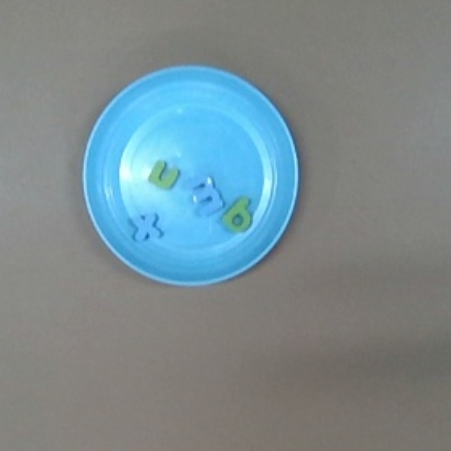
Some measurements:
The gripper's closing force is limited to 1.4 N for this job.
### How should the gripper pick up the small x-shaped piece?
Pinch it gently by its edges

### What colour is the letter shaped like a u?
Yellow-green

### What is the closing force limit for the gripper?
1.4 N

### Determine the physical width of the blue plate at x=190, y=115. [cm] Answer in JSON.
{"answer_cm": 20.0}

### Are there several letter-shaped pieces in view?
Yes, there are several letter-shaped pieces.

